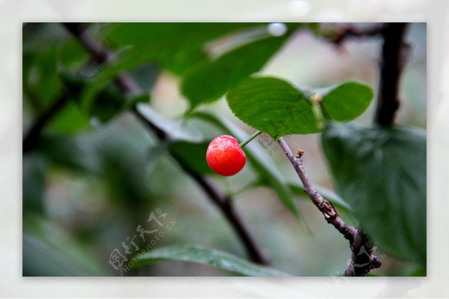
[request] In terms of depth, which comes first from the camera: the dark branch near [161, 135] or the red cherry near [225, 155]? Return JSON.
[reply] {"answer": "red cherry"}
[request] How far into the scene is the green leaf near [208, 259], counting from the camera (meters)? Return JSON.
[reply] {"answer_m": 0.280}
[request] The red cherry near [225, 155] — how wide is it in reality (meters)? Return JSON.
[reply] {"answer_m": 0.014}
